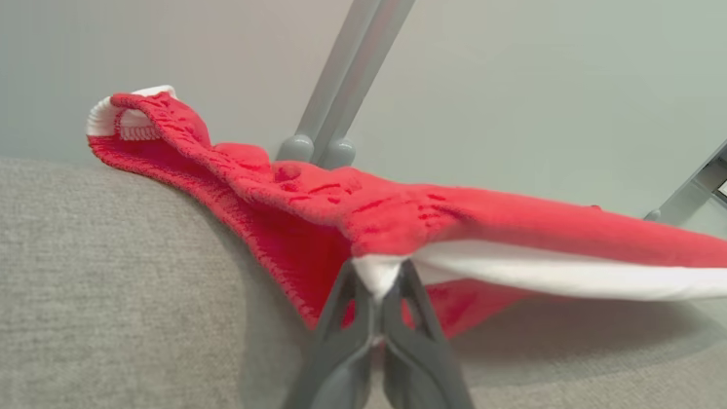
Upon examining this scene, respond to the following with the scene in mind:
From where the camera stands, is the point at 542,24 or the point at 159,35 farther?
the point at 542,24

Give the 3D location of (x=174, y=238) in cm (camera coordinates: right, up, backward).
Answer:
(-5.5, -1.0, -13.8)

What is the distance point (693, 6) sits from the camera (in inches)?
28.43

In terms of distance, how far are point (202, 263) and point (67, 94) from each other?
37.3 centimetres

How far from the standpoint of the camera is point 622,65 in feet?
2.444

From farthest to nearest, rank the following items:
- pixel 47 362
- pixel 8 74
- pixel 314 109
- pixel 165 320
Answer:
1. pixel 314 109
2. pixel 8 74
3. pixel 165 320
4. pixel 47 362

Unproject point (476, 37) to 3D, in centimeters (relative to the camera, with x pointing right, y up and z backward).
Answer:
(13.6, 20.1, -59.3)

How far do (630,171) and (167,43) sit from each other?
912 millimetres

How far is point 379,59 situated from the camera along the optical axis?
553mm

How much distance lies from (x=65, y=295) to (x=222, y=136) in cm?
43.1

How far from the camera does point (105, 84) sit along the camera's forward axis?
427mm

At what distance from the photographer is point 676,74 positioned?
819 millimetres

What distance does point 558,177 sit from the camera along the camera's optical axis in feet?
2.919

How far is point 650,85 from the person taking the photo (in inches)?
31.87

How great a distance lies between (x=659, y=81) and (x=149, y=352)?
929 millimetres

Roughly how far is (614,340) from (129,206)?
0.201m

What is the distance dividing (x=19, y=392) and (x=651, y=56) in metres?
0.890

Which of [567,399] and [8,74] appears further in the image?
[8,74]

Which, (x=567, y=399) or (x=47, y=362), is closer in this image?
(x=47, y=362)

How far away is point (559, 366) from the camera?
16.8 cm

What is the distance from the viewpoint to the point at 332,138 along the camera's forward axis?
1.944 ft

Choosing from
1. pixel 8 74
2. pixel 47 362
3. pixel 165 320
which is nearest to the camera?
pixel 47 362

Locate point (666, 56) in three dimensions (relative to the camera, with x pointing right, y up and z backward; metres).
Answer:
(0.485, 0.236, -0.773)
